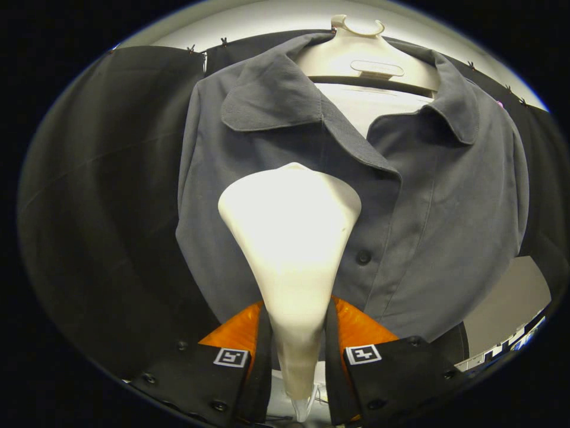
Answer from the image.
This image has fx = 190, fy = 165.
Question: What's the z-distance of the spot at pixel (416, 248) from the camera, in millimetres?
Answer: It's roughly 161 mm from the lens.

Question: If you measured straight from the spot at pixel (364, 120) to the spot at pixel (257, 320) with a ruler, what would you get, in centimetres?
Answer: ~18.3 cm

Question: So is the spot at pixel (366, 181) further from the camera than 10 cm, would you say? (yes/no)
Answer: Yes

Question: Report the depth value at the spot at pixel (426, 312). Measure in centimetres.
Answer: It's roughly 18.6 cm from the lens.

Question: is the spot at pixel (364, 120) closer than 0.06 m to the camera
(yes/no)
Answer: No

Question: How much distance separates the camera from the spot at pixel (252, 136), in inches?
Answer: 5.8 in or so.

